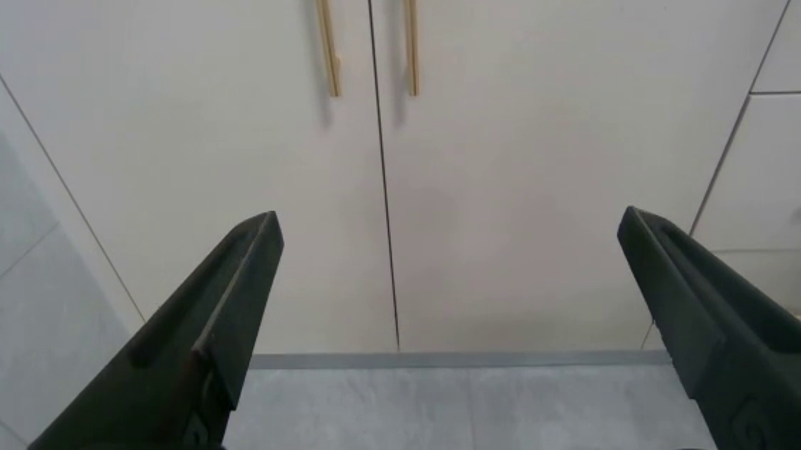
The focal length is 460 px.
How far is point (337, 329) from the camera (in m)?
0.70
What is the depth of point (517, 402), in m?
0.78
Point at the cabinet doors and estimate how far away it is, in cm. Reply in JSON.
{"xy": [535, 169], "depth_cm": 53.2}
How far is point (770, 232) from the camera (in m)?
0.58
